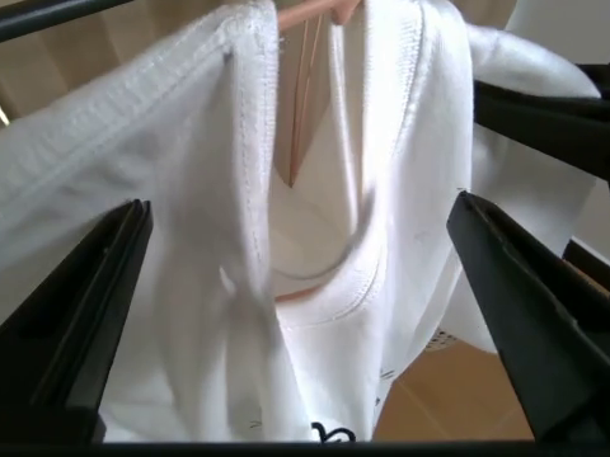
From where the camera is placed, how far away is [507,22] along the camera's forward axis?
110.3 cm

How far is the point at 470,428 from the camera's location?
117.6 centimetres

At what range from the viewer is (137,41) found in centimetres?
60.5

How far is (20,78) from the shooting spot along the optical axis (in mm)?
542

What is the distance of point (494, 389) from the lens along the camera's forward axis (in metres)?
1.249

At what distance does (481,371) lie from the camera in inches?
50.41

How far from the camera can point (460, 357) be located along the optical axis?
1305 millimetres

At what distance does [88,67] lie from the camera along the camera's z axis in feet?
1.916
